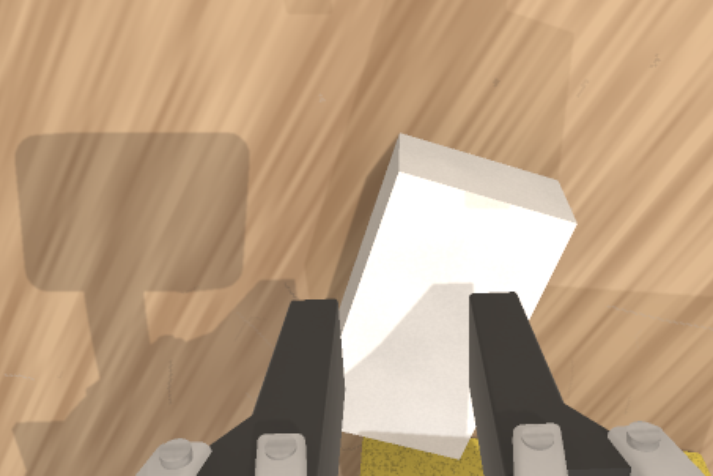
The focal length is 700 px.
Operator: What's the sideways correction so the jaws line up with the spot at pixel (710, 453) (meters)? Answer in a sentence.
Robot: The arm's lateral step to align the jaws with the spot at pixel (710, 453) is 0.095 meters right.
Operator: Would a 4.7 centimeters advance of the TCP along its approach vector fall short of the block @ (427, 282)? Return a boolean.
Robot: false
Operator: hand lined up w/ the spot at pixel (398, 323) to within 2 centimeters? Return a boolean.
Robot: true
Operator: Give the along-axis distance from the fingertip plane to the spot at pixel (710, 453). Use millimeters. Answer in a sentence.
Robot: The axial distance from the jaws to the spot at pixel (710, 453) is 43 millimeters.
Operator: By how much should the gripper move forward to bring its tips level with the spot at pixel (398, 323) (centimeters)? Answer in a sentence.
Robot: Counting only the direction the gripper points, the spot at pixel (398, 323) is ahead of the jaw tips by 2.0 centimeters.
